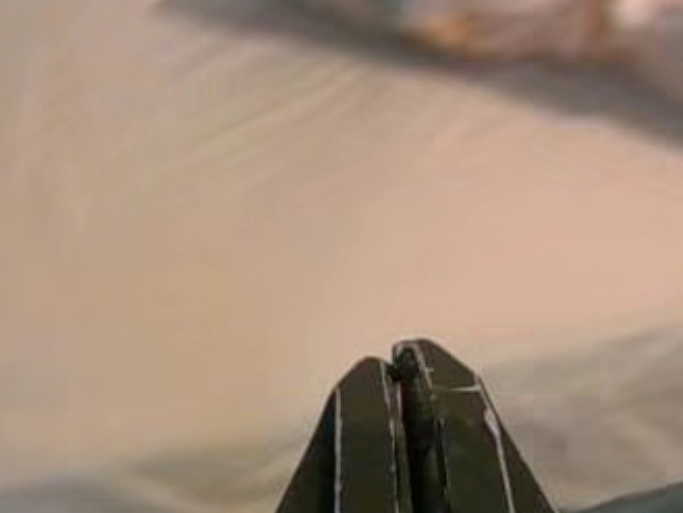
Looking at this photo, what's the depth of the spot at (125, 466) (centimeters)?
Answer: 45.8
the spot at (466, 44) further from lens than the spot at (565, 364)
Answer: yep
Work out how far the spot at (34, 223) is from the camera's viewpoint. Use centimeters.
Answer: 55.7
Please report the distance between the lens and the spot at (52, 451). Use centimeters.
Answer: 46.4
